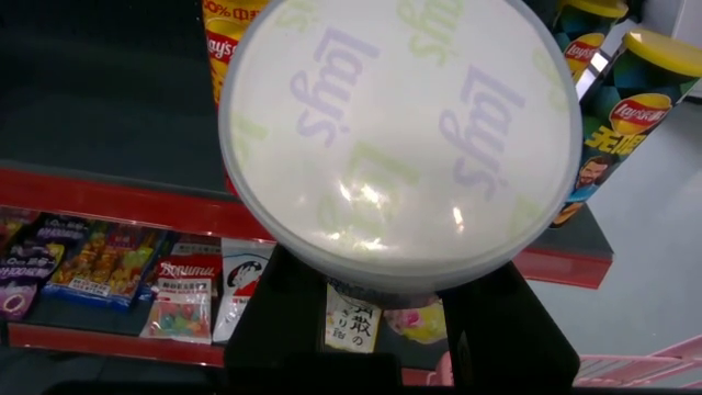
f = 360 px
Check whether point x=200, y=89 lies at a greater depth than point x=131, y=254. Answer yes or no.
No

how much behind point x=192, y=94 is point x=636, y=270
45.0 inches

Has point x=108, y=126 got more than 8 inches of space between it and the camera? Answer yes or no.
Yes

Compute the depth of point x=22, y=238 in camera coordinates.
29.7 inches

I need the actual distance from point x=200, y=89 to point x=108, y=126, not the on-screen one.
5.4 inches

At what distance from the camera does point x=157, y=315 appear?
27.2 inches

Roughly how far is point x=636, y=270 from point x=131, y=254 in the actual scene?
78.9 inches

